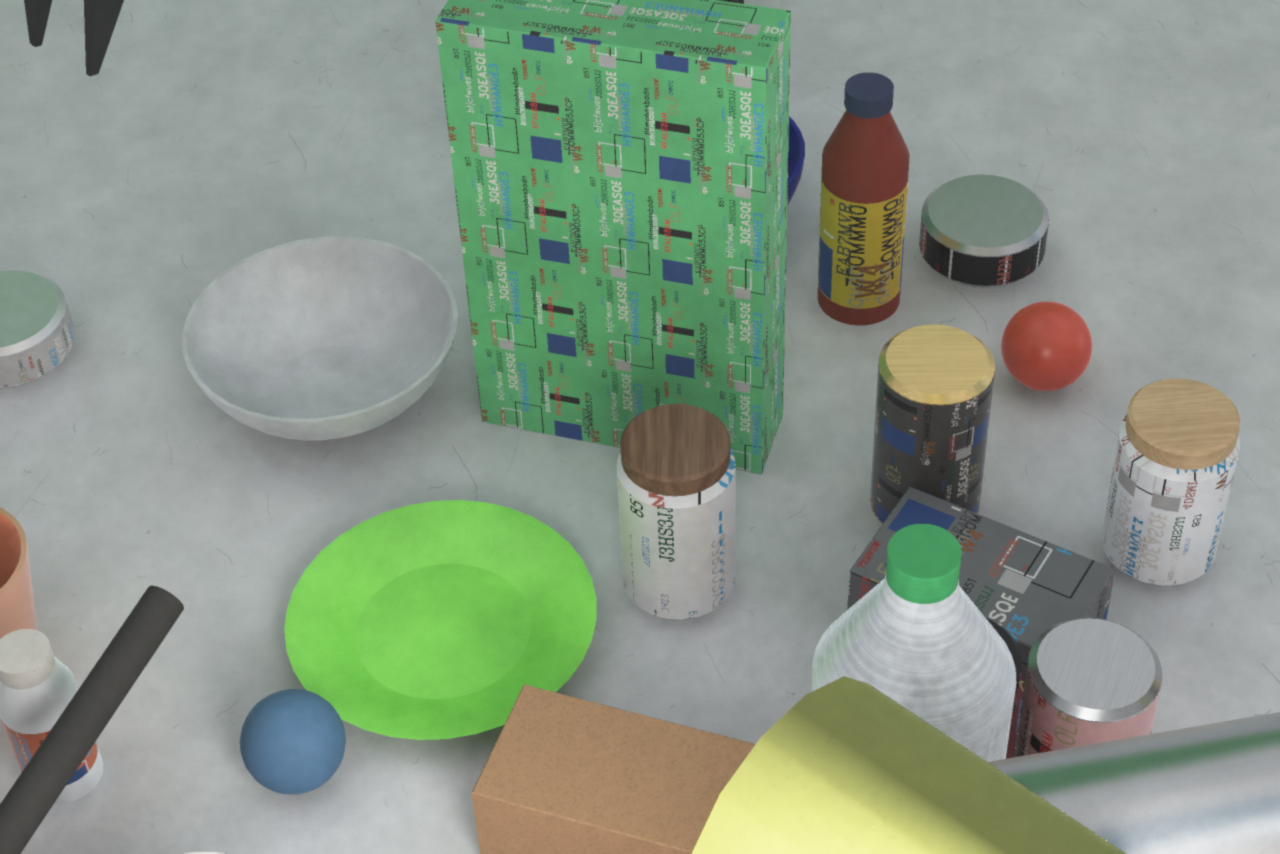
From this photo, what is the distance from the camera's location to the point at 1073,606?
120.5 centimetres

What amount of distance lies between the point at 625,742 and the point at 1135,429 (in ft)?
1.102

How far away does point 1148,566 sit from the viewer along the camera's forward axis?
4.187 ft

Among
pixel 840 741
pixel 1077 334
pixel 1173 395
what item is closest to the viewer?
pixel 840 741

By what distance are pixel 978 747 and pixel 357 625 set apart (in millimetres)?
466

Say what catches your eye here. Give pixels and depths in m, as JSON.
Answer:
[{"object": "can", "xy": [983, 230], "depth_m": 1.470}, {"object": "bowl", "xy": [321, 336], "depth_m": 1.460}]

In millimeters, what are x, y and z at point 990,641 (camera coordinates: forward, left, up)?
(937, -149, -91)

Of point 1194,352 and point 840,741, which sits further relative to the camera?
point 1194,352

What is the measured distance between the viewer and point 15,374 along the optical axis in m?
1.431

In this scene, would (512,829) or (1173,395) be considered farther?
(1173,395)

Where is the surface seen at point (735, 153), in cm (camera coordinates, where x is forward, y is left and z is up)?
(119.4, -5.2, 14.8)

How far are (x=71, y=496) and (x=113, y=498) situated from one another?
0.027 meters

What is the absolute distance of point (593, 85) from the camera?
1.190 meters

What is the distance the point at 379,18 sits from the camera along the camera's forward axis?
172.8 cm

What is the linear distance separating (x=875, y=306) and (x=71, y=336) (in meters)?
0.531

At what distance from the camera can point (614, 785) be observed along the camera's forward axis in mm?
1126

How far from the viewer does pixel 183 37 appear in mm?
1718

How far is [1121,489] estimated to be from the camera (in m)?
1.257
